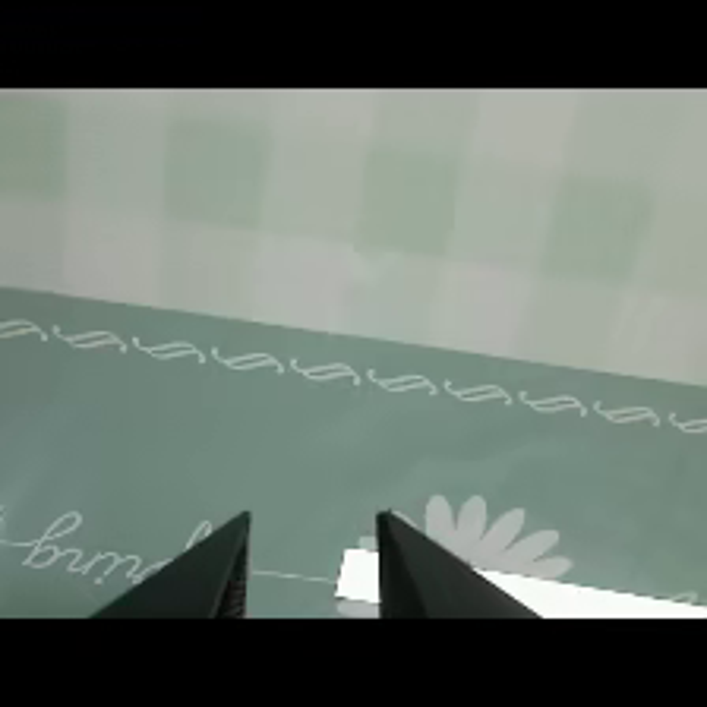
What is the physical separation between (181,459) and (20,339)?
3.60 inches

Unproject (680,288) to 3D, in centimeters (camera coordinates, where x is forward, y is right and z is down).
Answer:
(31.5, 16.2, -4.6)

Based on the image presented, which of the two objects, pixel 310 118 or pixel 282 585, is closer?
pixel 310 118

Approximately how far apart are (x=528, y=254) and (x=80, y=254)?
0.191m

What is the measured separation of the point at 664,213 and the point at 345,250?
0.133 metres

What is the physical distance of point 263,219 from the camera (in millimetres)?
302

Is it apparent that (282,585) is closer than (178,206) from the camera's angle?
No

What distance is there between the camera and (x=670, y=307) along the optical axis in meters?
0.319

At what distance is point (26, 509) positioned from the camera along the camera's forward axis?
361 millimetres

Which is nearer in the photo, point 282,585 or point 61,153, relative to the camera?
point 61,153

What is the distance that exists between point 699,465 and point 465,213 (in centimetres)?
17.3

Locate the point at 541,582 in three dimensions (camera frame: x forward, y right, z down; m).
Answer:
(0.377, 0.122, 0.098)

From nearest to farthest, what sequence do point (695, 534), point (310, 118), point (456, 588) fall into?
point (456, 588) → point (310, 118) → point (695, 534)

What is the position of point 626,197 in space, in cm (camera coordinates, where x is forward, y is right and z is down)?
(29.8, 13.1, -8.1)

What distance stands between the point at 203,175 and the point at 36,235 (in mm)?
76

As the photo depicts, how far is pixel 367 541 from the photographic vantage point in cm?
36.9

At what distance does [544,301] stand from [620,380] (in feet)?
0.180

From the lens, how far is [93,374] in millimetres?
331

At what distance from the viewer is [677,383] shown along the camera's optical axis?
0.333 meters

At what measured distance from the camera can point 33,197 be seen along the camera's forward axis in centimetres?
29.8

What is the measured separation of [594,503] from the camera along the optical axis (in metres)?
0.359

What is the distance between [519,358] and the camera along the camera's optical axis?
0.328 metres

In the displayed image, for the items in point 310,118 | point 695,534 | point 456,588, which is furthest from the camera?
point 695,534
